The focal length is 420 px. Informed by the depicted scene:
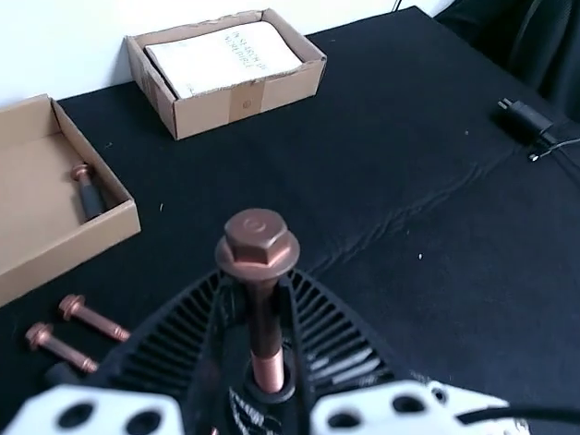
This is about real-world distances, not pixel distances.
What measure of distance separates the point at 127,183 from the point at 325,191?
0.19 m

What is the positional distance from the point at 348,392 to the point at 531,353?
34.4cm

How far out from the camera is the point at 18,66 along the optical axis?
392 mm

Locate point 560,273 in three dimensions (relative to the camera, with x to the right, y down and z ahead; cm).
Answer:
(26.2, 5.5, 40.5)

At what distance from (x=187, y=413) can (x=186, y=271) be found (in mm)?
281

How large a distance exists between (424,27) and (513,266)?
40.9 cm

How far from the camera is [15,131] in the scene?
1.269 ft

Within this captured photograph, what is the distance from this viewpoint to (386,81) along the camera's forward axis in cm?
54.3

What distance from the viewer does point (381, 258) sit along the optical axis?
1.269 feet

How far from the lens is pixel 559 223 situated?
1.453 ft

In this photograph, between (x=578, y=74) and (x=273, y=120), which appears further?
(x=578, y=74)

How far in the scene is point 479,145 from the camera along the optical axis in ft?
1.63

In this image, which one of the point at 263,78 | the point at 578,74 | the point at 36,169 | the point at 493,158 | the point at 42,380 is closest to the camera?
the point at 42,380

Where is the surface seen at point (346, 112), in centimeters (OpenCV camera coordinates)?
(6.8, -12.6, 49.8)

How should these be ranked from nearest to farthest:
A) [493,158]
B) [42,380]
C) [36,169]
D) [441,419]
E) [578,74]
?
[441,419]
[42,380]
[36,169]
[493,158]
[578,74]

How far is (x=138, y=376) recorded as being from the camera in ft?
0.28

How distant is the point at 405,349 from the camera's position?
340mm

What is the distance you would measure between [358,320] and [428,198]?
365mm

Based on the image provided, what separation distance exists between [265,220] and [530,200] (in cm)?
43.4

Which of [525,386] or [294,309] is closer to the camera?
[294,309]

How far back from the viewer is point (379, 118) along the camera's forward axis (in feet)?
1.64

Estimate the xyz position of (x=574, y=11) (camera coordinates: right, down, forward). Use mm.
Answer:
(387, -280, 560)

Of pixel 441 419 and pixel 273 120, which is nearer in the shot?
pixel 441 419
